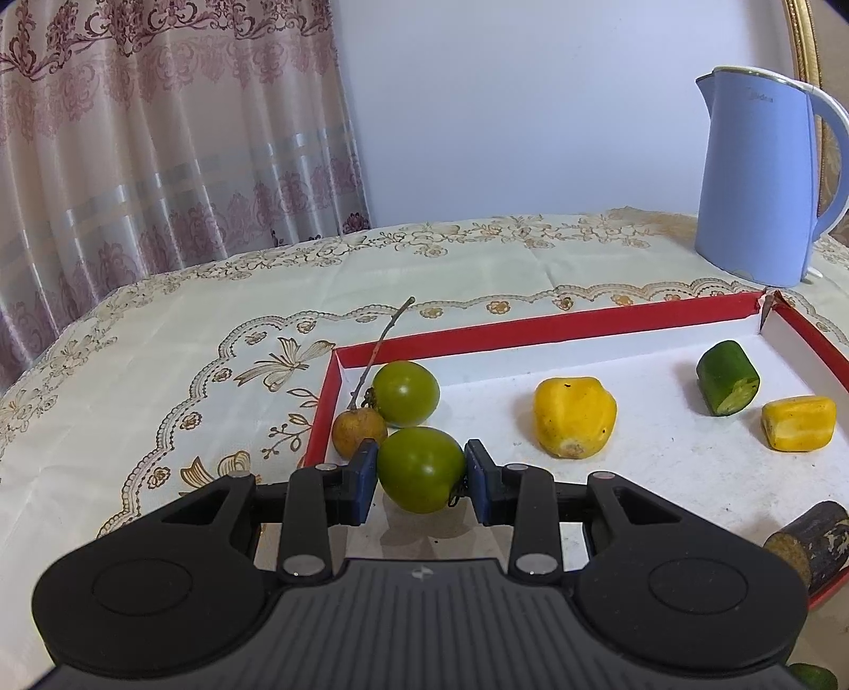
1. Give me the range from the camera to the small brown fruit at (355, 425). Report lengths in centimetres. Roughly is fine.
18
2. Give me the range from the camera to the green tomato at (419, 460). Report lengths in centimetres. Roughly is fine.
13
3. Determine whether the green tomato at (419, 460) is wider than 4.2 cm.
No.
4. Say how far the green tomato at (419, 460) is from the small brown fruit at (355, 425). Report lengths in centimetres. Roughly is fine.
6
